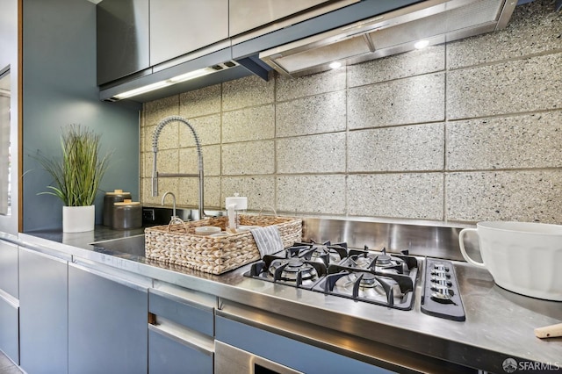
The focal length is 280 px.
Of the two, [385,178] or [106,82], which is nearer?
[385,178]

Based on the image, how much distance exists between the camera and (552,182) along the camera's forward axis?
2.97 ft

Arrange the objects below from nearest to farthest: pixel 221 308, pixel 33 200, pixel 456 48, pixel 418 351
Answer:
pixel 418 351 < pixel 221 308 < pixel 456 48 < pixel 33 200

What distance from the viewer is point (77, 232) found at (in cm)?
156

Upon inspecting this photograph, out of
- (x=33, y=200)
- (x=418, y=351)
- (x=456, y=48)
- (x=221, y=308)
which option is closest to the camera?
(x=418, y=351)

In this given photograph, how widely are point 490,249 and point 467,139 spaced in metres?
0.50

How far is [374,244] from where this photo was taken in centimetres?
112

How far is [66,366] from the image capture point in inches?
48.9

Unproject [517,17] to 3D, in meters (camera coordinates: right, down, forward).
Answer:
(0.82, -0.58, 0.96)

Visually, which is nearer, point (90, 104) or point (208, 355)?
point (208, 355)

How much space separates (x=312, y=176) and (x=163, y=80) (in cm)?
95

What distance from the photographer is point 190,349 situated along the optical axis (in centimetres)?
82

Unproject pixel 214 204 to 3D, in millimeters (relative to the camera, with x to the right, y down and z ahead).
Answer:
(-403, 109, 1694)

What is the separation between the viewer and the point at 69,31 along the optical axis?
5.68 ft

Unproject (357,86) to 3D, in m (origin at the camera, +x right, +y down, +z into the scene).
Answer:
(0.35, -0.45, 1.25)

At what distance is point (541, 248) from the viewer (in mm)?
603

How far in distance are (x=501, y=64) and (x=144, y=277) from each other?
4.76 ft

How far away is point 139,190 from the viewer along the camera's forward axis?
2137mm

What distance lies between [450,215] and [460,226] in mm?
117

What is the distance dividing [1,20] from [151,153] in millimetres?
1101

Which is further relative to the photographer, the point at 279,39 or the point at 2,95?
the point at 2,95

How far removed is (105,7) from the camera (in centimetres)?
180

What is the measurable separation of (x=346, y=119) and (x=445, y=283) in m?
0.80
